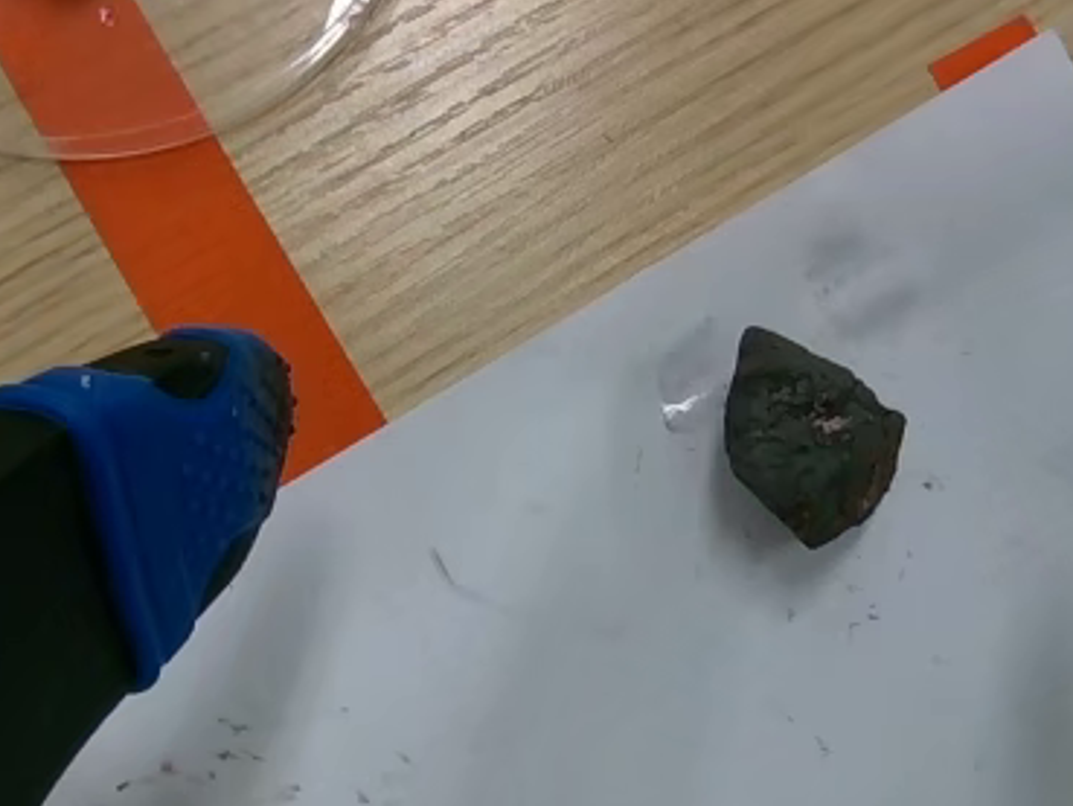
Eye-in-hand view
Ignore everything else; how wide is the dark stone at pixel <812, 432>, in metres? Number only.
0.025
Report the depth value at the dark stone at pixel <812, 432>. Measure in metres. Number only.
0.141
